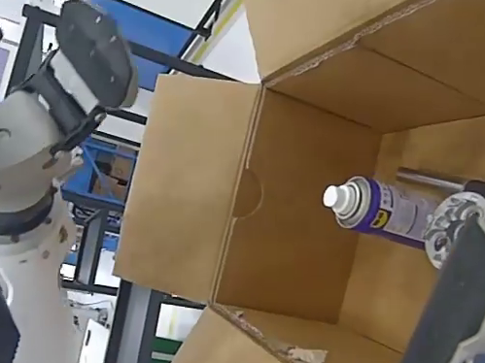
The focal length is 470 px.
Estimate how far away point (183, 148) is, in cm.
47.9
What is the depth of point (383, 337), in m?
0.442
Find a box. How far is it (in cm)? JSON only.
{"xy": [430, 22], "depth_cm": 27.3}
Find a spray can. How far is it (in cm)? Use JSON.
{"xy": [369, 207], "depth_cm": 36.2}
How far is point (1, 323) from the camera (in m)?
0.100
